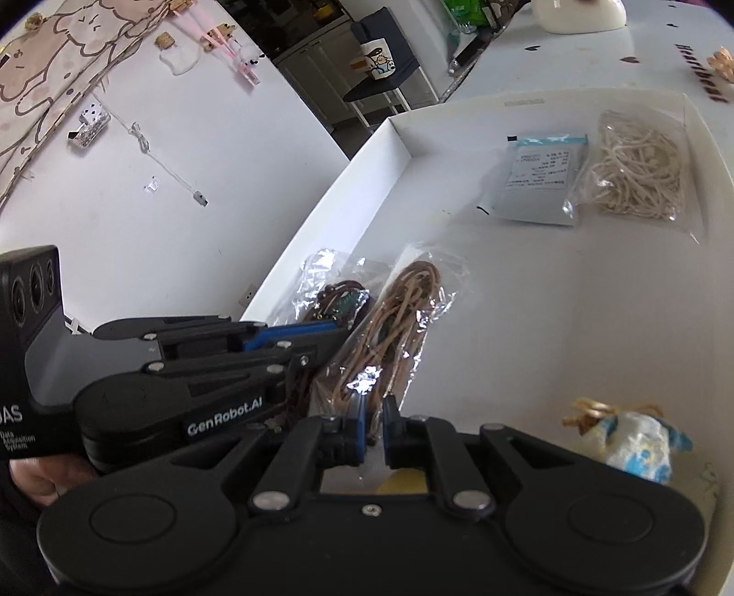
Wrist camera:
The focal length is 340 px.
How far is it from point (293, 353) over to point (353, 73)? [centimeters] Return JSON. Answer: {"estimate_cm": 258.1}
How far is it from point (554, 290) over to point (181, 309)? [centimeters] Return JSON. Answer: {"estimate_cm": 111.6}
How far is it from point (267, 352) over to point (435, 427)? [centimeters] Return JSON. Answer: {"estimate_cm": 9.0}
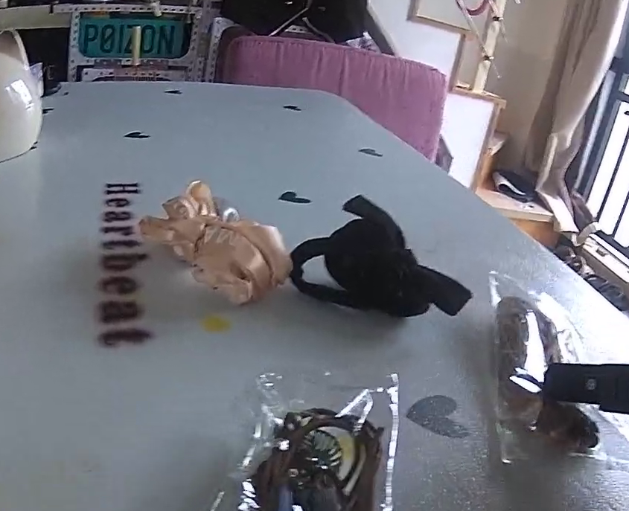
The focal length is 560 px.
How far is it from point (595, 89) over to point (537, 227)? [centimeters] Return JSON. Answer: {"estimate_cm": 79.0}
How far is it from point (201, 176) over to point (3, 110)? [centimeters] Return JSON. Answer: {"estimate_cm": 19.4}
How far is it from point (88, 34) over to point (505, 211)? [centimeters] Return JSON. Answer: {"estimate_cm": 182.6}
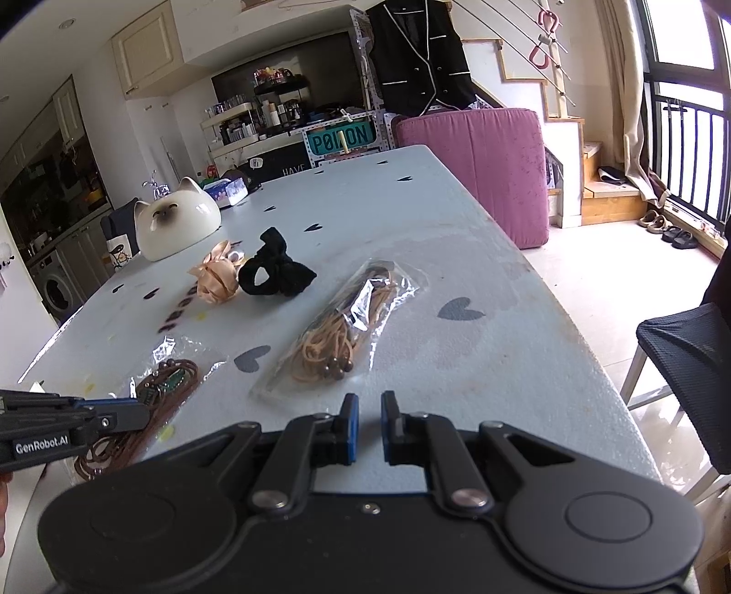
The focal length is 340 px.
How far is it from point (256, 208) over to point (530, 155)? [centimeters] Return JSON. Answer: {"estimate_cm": 143.9}
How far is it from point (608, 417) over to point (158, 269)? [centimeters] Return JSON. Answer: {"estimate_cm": 62.4}
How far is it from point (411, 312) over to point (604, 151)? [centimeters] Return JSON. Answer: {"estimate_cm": 271.0}
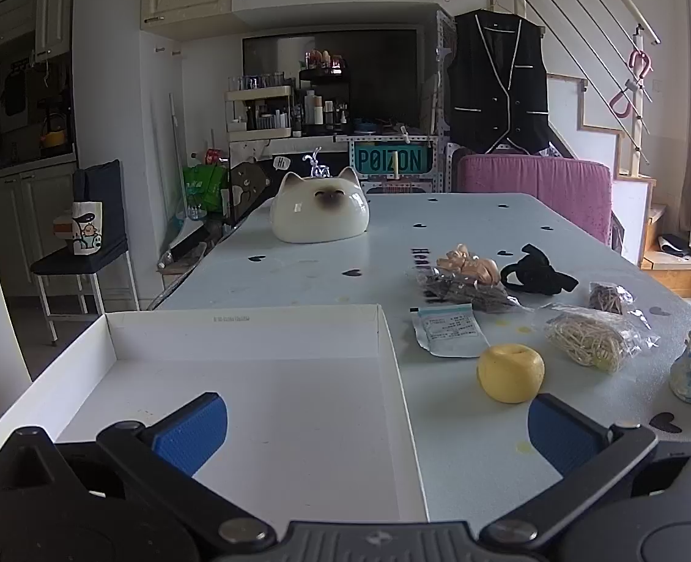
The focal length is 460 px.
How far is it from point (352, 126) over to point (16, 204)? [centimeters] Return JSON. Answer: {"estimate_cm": 201.5}
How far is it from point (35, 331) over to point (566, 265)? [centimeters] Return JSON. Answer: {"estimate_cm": 255.4}
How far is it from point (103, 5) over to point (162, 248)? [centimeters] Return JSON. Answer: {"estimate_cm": 136.3}
